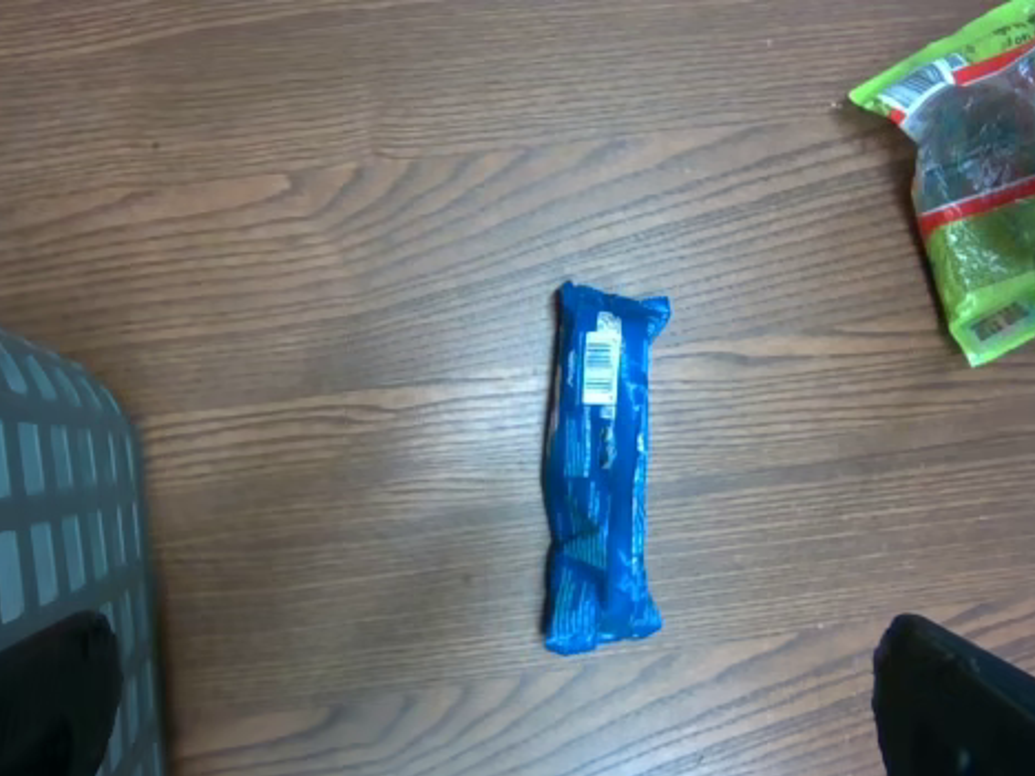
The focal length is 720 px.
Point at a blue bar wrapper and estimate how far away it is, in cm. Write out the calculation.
Location: (600, 609)
Opposite edges: (599, 641), (609, 294)
Size in pixels = √((609 − 599)² + (641 − 294)²) = 347 px
Actual size ≈ 18.0 cm
Distance from the camera = focal length × actual size / size in pixels = 720 × 18.0 / 347 = 37.3 cm
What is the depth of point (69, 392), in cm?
28.6
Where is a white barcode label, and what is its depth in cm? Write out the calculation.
Location: (600, 341)
Opposite edges: (597, 402), (605, 314)
Size in pixels = √((605 − 597)² + (402 − 314)²) = 88 px
Actual size ≈ 4.5 cm
Distance from the camera = focal length × actual size / size in pixels = 720 × 4.5 / 88 = 36.8 cm
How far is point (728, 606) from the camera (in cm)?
39.2
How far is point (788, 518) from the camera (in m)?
0.396
